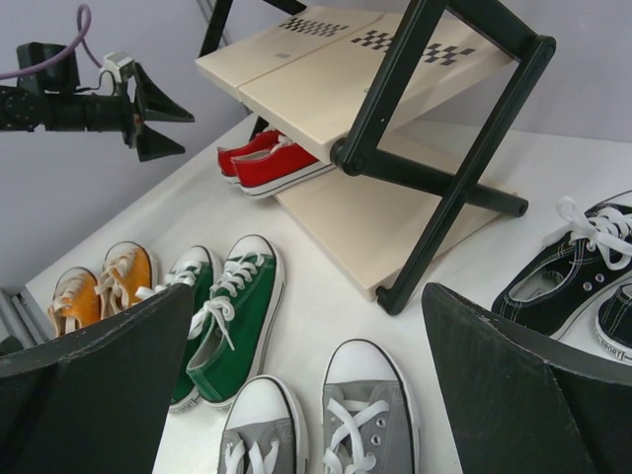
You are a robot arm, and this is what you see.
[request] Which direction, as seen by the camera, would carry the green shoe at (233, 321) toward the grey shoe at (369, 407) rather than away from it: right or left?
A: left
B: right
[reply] B
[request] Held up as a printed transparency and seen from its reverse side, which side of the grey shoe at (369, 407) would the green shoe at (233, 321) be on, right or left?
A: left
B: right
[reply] B
